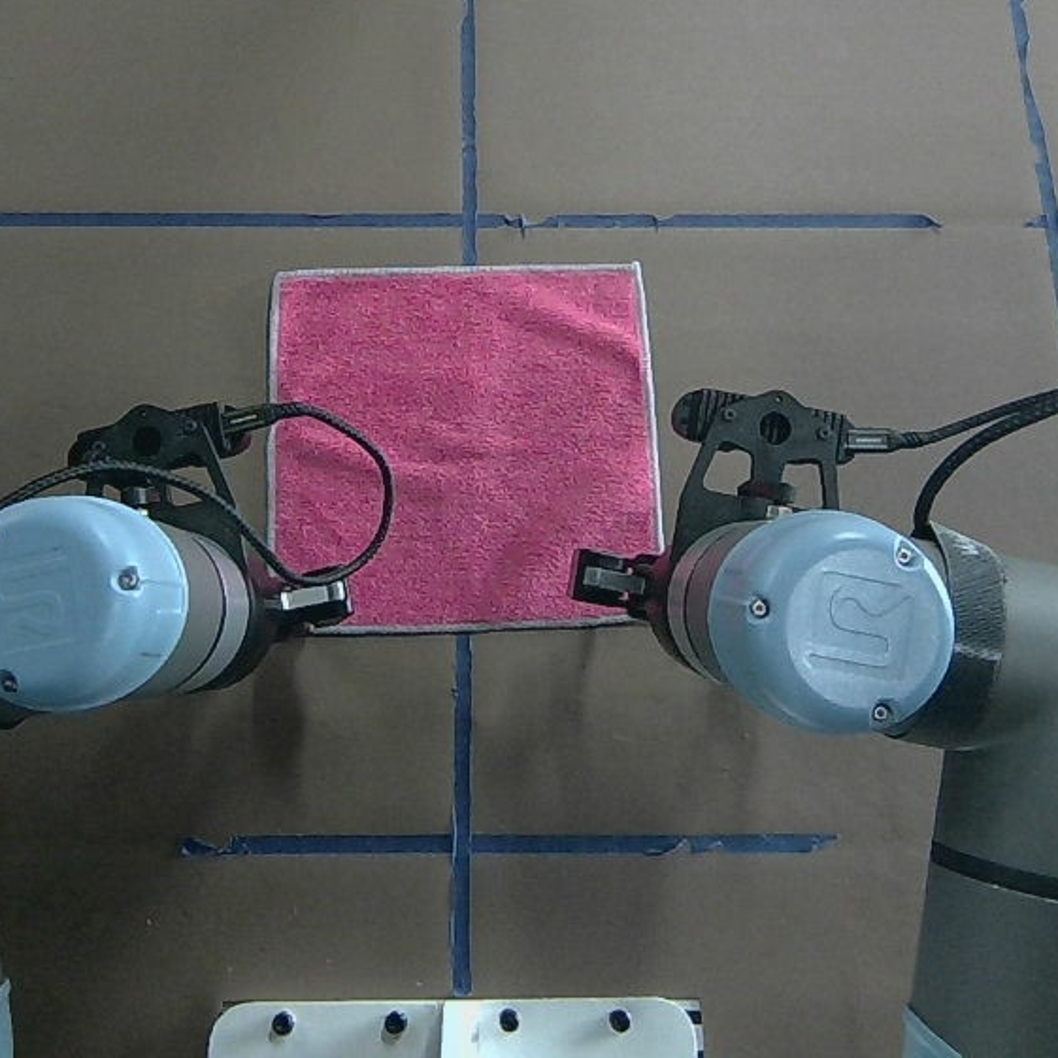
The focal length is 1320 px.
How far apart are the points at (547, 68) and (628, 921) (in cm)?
56.4
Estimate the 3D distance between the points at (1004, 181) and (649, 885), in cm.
52.2
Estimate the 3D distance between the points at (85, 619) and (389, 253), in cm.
46.9
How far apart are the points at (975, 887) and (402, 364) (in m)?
0.486
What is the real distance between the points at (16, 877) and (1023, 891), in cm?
54.6
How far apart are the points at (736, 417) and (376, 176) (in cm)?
38.2
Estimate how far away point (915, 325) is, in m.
0.872
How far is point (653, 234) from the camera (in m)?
0.893
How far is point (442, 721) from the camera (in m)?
0.780
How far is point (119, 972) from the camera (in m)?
0.733
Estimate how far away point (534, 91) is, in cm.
93.6
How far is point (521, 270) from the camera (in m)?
0.881
